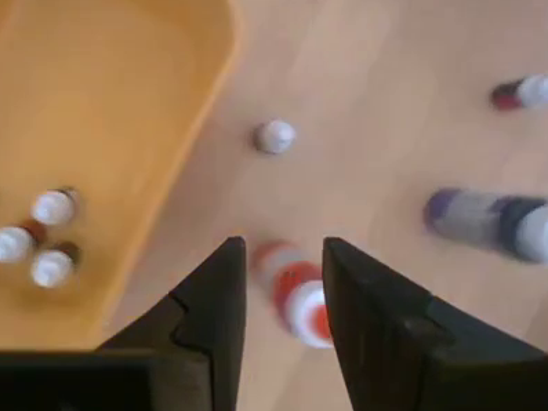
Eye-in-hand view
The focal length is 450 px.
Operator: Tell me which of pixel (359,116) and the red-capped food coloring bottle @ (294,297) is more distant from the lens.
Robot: pixel (359,116)
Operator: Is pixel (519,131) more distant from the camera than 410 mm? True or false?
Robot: false
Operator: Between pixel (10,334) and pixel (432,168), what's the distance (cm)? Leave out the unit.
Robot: 26.4
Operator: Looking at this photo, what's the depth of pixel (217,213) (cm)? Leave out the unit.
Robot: 27.7
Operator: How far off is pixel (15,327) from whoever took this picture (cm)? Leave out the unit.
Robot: 20.9
